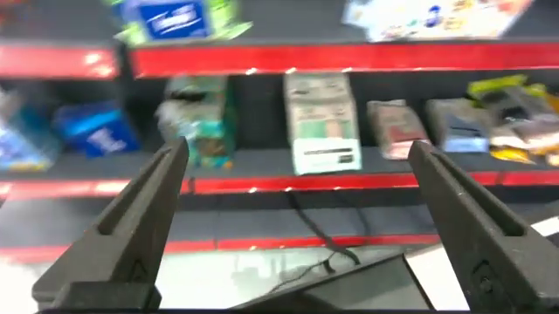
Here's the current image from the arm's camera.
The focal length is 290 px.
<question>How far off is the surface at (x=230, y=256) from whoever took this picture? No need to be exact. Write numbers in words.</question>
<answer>One hundred sixteen centimetres</answer>
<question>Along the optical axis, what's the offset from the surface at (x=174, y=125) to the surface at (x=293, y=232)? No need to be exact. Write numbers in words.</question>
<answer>Forty-three centimetres</answer>
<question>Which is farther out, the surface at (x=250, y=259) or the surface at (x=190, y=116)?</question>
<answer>The surface at (x=250, y=259)</answer>
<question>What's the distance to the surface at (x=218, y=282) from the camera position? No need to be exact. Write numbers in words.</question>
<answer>One hundred twelve centimetres</answer>
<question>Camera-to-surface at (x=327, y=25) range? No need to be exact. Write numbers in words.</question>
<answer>Forty-six centimetres</answer>
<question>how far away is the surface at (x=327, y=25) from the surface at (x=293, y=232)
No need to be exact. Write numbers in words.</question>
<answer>Seventy-eight centimetres</answer>
